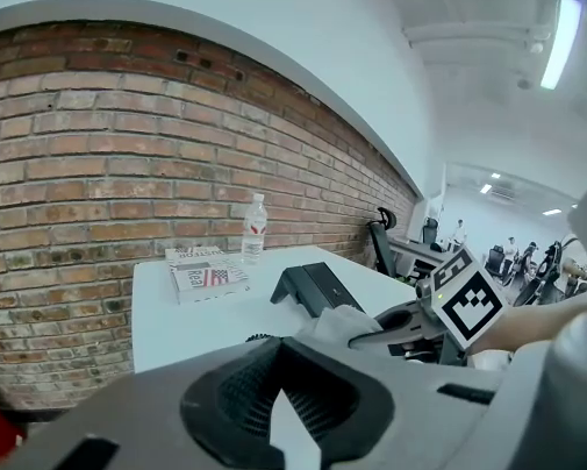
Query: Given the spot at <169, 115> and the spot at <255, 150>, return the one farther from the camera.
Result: The spot at <255, 150>
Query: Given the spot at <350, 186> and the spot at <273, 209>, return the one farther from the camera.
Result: The spot at <350, 186>
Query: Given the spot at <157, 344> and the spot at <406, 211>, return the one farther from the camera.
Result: The spot at <406, 211>
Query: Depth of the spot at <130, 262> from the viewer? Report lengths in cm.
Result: 38.8 cm
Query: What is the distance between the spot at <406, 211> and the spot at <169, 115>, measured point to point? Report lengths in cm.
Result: 269.2 cm
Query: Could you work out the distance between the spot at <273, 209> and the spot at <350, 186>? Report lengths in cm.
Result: 60.2 cm
